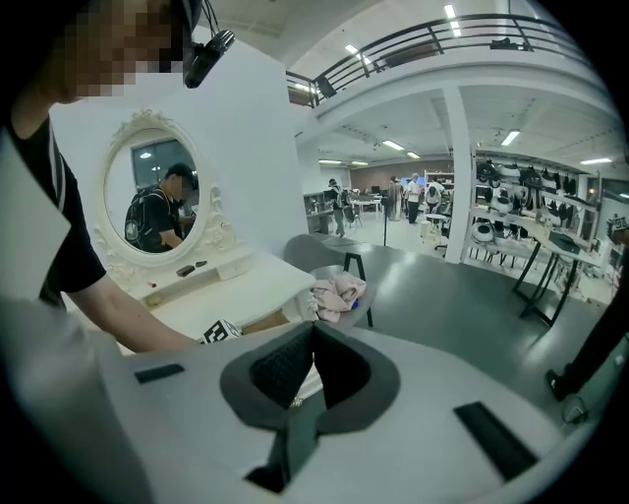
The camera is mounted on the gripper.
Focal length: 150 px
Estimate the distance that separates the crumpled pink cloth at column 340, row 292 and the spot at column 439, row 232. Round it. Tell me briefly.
Close to 13 feet.
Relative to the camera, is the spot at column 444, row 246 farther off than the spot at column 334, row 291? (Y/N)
Y
